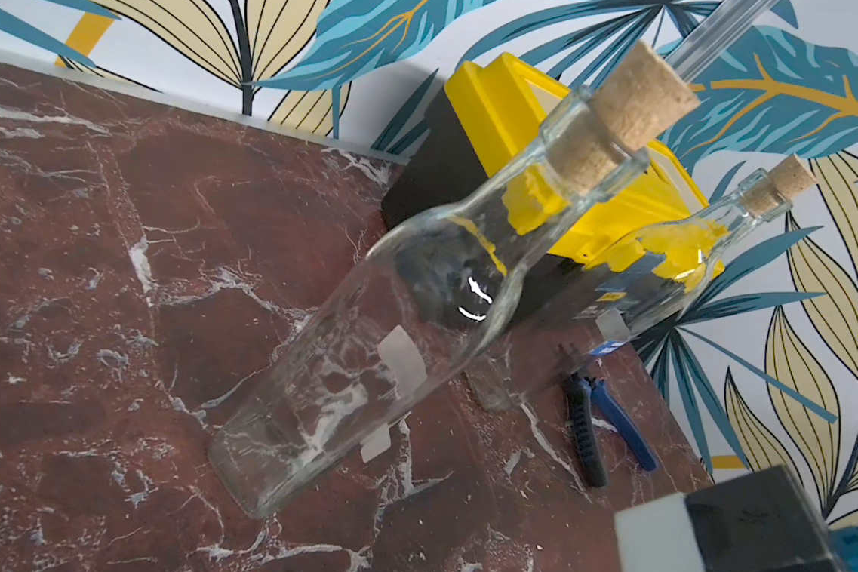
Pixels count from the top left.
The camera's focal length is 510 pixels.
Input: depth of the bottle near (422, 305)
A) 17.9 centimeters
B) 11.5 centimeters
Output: A
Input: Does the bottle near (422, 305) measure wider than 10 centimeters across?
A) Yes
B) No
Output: B
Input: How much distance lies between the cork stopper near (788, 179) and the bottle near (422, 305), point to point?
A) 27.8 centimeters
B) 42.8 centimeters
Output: A
